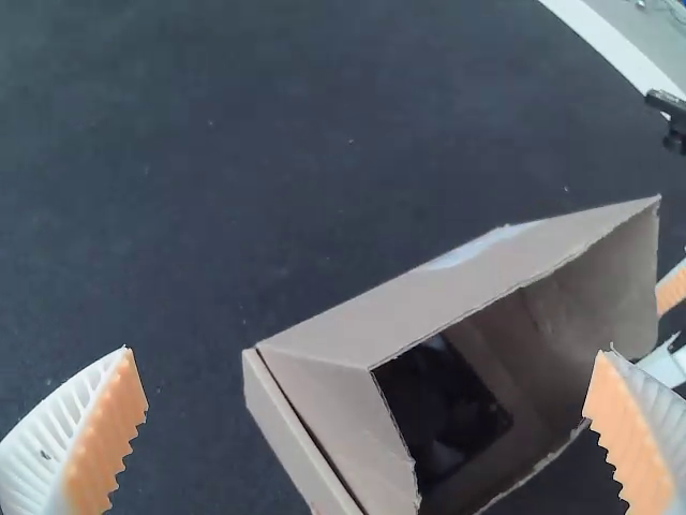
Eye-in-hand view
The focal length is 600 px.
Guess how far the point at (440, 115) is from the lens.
53 centimetres
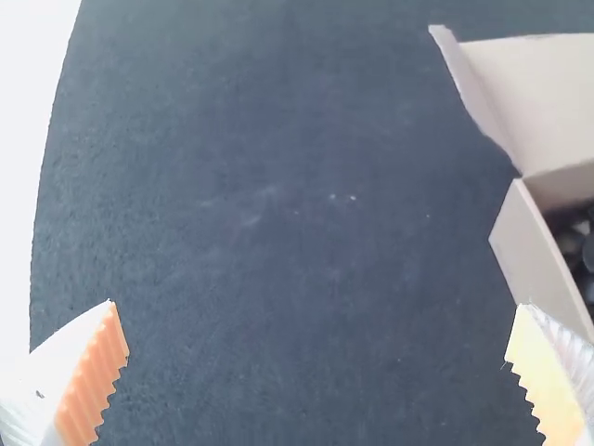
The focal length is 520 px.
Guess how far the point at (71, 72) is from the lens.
54 centimetres
